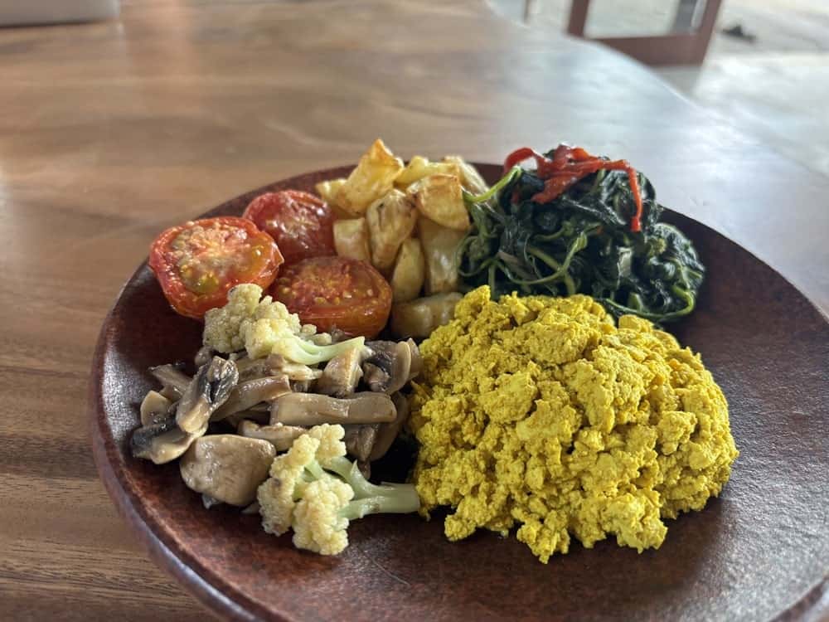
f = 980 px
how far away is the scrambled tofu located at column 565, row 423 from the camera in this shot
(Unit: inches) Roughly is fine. 12 inches.
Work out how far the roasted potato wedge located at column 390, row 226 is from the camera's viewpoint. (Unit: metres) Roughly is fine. 0.38 metres.
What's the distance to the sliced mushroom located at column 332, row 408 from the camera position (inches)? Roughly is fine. 12 inches.
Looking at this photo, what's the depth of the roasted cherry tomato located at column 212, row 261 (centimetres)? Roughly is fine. 36 centimetres.
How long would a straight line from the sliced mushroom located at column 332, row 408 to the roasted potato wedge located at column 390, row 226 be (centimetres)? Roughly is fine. 9 centimetres.
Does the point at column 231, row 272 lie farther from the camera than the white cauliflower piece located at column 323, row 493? Yes.
